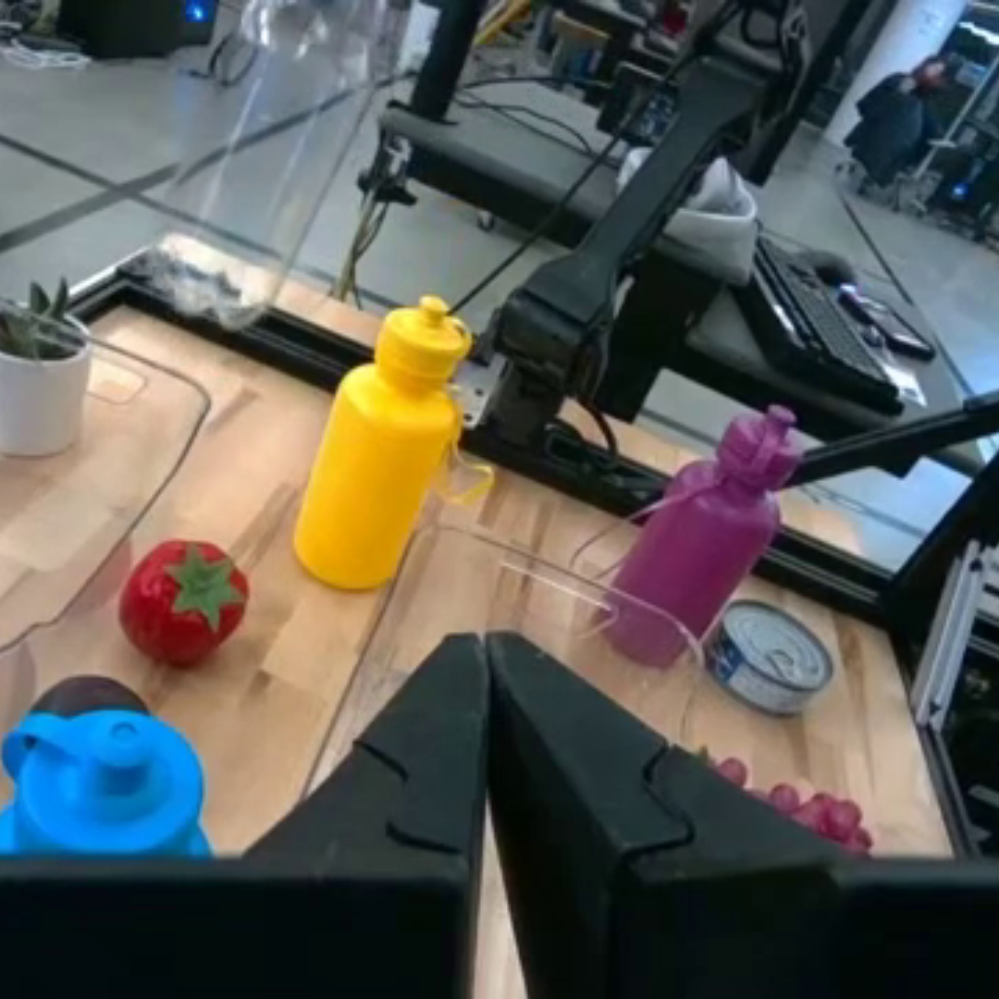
From this photo, how wide is the cap at [425, 337] (millimetres)? A rough figure will do. Answer: 50 mm
I want to know how far the cap at [425, 337] is from the camera. In millimetres, please. A rough figure will do. Answer: 501 mm
